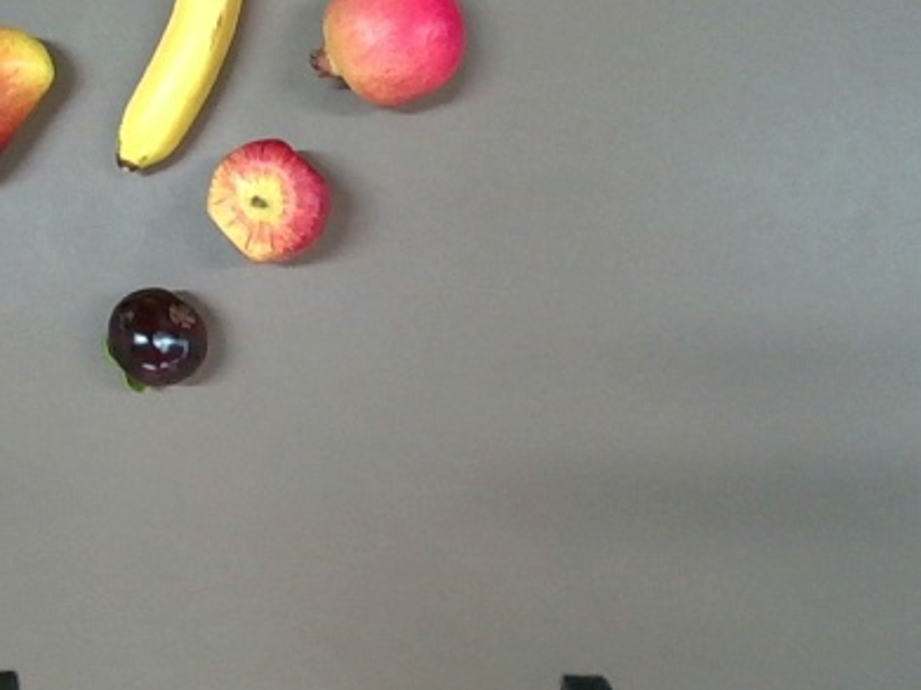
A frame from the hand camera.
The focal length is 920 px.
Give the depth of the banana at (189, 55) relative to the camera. 53.0 cm
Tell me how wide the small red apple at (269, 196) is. 6.8 cm
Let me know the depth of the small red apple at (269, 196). 51.0 cm
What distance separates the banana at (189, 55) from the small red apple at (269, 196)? 10.1 cm
